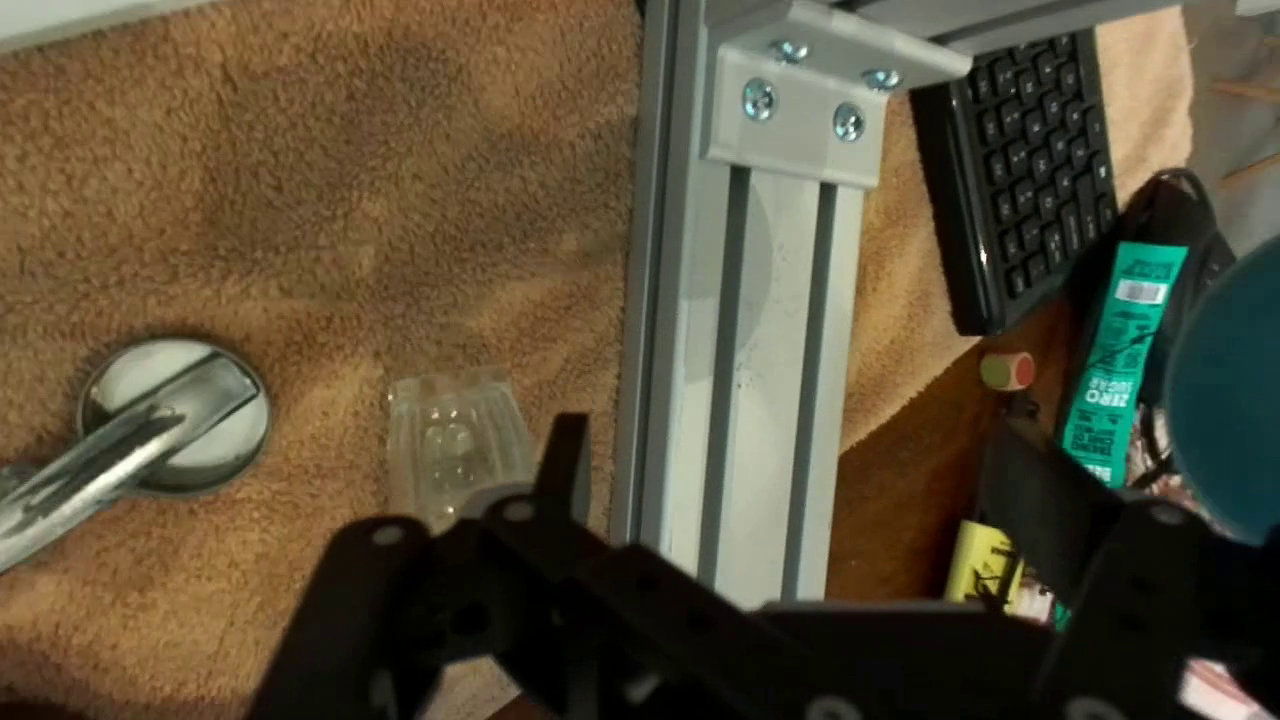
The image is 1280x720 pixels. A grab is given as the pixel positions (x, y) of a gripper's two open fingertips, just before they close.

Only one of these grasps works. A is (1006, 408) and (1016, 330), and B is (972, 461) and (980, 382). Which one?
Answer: A

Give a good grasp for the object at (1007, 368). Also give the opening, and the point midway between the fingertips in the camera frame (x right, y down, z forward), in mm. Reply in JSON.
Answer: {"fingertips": [[965, 376], [1037, 362]], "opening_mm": 61, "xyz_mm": [187, 4, 385]}

